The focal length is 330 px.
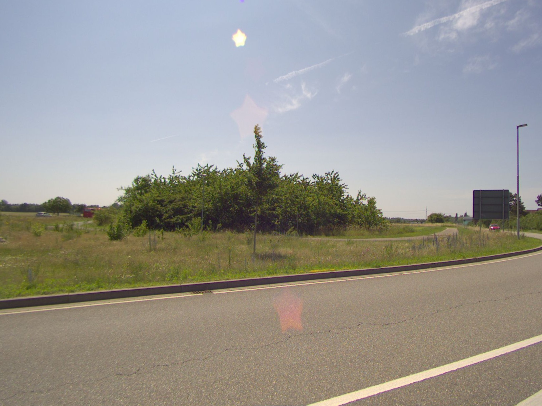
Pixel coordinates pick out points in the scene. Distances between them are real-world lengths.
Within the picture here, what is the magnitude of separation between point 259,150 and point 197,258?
6329mm

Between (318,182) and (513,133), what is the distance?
60.5 ft

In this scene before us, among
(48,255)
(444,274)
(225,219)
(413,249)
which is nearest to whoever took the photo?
(444,274)

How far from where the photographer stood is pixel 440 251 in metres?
13.0

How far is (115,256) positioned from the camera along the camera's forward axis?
478 inches

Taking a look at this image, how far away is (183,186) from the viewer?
40.9 meters

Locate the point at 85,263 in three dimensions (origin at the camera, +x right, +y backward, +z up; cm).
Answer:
(-537, -983, -169)

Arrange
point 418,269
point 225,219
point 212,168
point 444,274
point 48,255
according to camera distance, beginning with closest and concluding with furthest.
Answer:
point 444,274, point 418,269, point 48,255, point 225,219, point 212,168

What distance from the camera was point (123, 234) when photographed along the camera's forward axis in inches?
756

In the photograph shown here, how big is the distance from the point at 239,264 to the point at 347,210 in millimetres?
28491

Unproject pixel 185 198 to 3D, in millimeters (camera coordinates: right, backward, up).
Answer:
(-9565, -37543, 516)

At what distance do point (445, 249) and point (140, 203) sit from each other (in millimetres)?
31229

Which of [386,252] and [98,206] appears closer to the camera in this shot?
[386,252]

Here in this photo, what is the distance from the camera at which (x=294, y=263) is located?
34.1 feet

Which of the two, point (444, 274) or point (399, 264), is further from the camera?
point (399, 264)

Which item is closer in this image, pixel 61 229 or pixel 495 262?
pixel 495 262

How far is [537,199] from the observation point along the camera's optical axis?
70.7 meters

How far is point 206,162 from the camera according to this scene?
4343 cm

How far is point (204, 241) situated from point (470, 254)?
1216 cm

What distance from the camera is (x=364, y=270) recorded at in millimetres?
9287

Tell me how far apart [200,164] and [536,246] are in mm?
39570

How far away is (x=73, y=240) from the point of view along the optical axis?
53.2 feet

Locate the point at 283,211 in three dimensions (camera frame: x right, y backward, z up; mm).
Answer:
(1322, -34006, -892)
